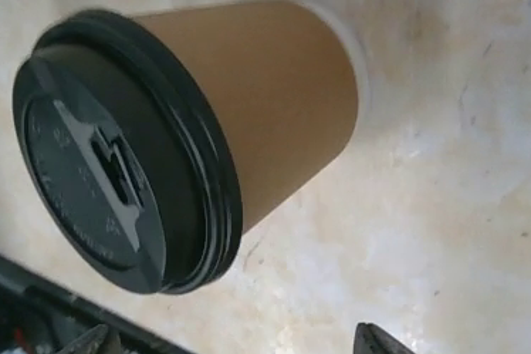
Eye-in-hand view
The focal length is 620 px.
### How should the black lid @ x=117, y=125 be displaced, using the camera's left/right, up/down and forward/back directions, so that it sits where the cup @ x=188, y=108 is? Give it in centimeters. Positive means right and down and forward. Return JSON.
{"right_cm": 1.8, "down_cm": -0.5, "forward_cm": 0.3}

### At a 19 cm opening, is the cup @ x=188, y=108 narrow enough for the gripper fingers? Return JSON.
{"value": true}

